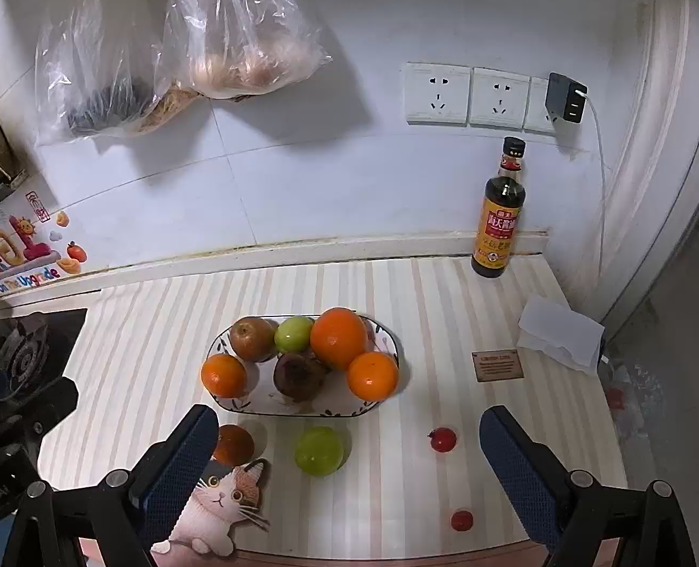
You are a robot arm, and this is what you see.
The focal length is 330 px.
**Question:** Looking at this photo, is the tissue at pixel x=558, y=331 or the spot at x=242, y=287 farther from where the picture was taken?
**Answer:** the spot at x=242, y=287

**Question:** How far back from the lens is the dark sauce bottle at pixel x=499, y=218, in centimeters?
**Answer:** 46.2 centimeters

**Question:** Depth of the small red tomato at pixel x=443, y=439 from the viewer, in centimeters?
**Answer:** 35.3 centimeters

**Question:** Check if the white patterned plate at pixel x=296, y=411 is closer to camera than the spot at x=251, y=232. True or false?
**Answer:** true

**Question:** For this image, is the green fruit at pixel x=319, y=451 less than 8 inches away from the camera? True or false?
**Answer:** false

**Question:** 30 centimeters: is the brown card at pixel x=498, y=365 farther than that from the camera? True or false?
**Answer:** true

